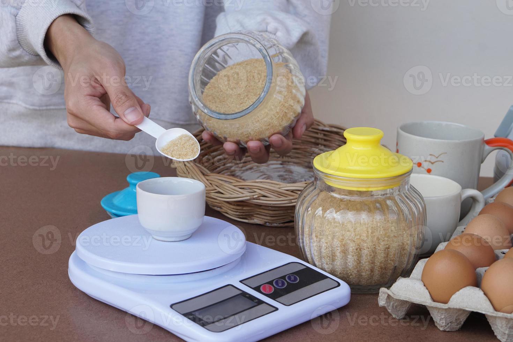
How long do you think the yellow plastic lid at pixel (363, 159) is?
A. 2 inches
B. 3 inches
B. 3 inches
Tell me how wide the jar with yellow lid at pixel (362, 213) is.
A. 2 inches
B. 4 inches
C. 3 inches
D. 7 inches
B. 4 inches
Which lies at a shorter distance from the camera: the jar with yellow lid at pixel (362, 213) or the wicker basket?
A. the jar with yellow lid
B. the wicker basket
A. the jar with yellow lid
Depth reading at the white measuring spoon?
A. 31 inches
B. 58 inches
A. 31 inches
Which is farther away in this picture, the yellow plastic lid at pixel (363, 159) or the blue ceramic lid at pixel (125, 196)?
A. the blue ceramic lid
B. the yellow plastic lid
A. the blue ceramic lid
